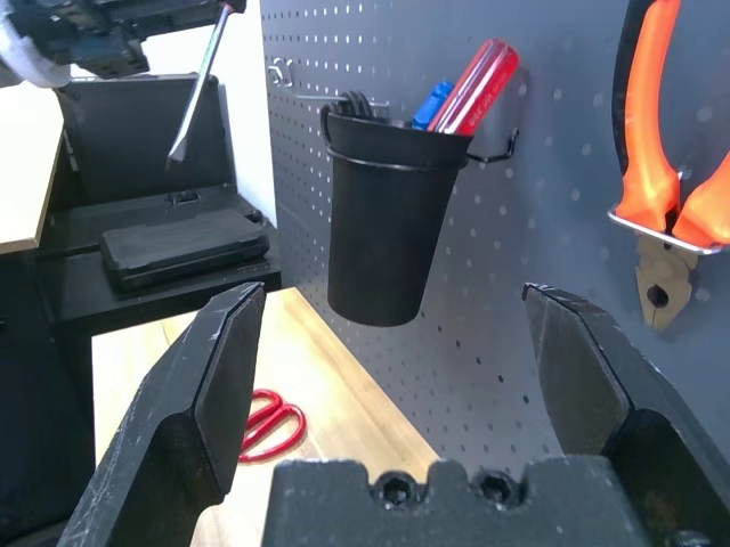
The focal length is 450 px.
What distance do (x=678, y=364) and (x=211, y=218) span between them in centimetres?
106.5

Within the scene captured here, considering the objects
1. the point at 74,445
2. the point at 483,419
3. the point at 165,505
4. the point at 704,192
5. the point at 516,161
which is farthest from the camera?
the point at 74,445

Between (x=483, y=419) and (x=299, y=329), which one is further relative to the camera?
(x=299, y=329)

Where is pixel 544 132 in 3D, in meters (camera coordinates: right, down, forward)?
(0.104, -0.078, 0.253)

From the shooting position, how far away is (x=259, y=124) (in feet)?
3.642

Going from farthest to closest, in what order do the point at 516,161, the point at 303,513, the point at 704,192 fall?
the point at 516,161 → the point at 704,192 → the point at 303,513

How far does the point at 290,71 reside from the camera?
0.553 metres

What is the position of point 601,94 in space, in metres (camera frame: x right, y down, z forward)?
(0.118, -0.087, 0.220)

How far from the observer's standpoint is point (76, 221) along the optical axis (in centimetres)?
121.0

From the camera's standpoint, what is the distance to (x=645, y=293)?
20.6cm

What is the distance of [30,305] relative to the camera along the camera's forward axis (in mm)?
621

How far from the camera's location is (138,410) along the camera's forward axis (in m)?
0.078

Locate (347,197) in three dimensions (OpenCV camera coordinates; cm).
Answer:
(-0.7, -4.1, 25.3)

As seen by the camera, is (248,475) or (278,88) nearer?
(248,475)

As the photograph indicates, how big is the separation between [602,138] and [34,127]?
1414 millimetres

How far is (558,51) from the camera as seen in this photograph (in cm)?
23.6

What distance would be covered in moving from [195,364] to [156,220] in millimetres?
1211

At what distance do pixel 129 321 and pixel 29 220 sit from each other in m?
0.279

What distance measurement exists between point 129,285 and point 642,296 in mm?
900

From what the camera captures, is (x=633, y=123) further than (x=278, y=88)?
No

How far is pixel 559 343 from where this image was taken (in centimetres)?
10.2

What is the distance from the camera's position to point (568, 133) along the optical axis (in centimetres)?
24.0

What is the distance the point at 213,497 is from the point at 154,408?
2.4cm
